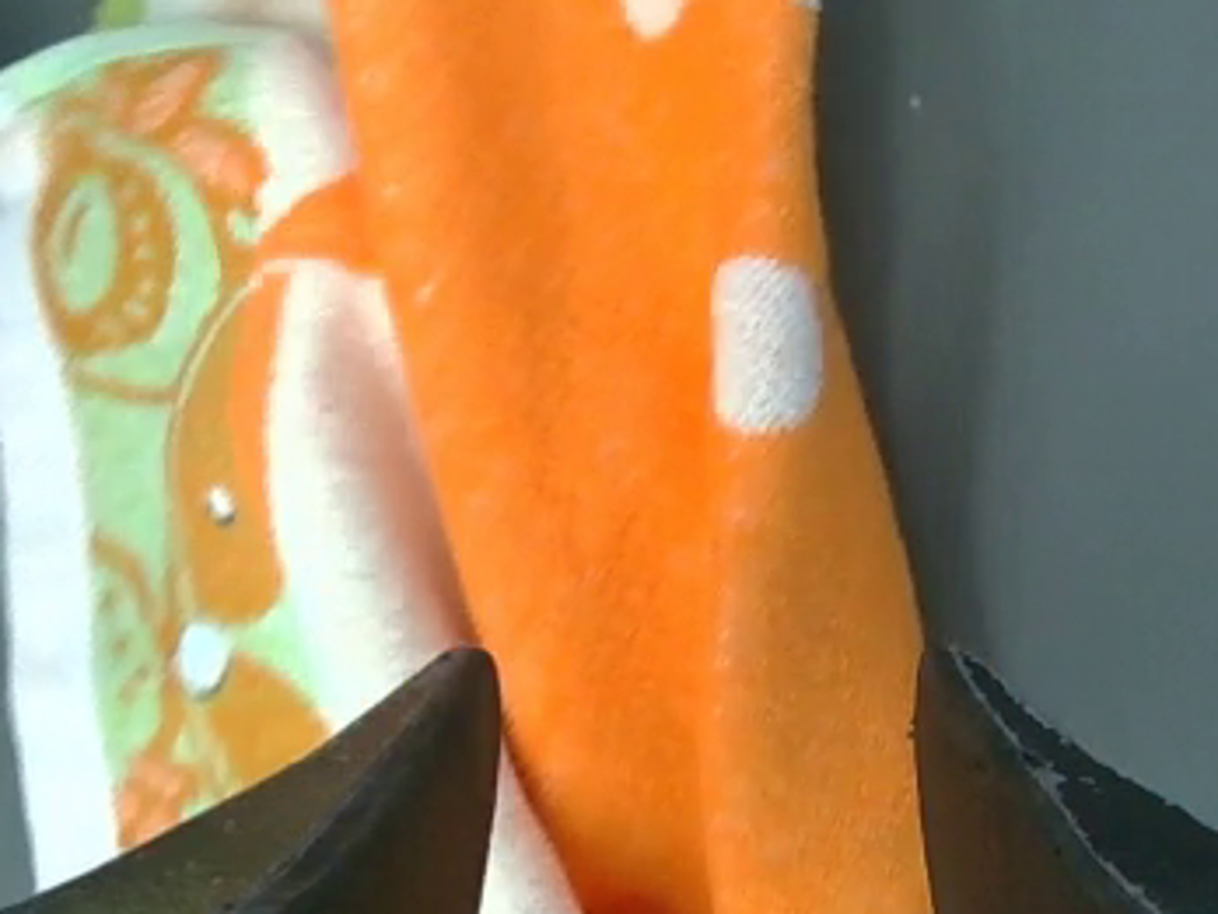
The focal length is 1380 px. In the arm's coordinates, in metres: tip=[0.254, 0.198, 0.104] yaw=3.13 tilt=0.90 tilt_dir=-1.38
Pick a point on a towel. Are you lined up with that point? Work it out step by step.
Towel: pixel (414, 334)
Spot straight below the gripper: (807, 631)
Error right in the picture: about -0.063 m
Error up in the picture: about 0.045 m
Picture right, in the arm's axes = (cos(yaw), sin(yaw)) = (cos(3.13), sin(3.13)) = (-1.000, 0.012)
Picture up, in the arm's axes = (-sin(yaw), cos(yaw)) = (-0.012, -1.000)
Move = error right * picture right + error up * picture up = -0.063 * (-1.000, 0.012) + 0.045 * (-0.012, -1.000) = (0.062, -0.046) m
New position = tip + move = (0.254, 0.198) + (0.062, -0.046) = (0.316, 0.152) m
Length of the move = sqrt(0.062^2 + (-0.046)^2) = 0.077 m
Lined up (within 0.02 m)? 0.077 >= 0.02, so no
